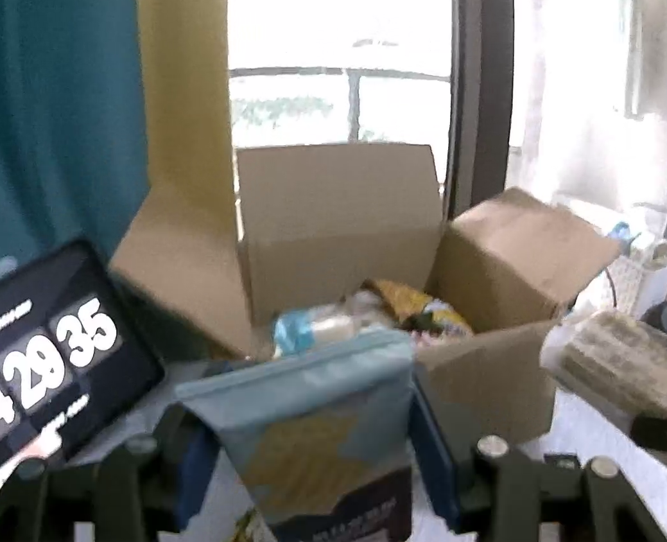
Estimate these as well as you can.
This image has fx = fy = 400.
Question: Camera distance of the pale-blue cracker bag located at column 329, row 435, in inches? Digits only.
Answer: 3.8

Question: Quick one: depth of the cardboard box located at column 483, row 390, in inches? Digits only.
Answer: 11.4

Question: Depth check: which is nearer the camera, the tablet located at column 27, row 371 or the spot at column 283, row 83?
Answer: tablet located at column 27, row 371

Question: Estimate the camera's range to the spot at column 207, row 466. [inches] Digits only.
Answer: 3.3

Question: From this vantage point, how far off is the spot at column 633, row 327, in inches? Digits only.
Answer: 7.0

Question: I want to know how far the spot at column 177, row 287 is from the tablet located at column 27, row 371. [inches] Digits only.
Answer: 7.4

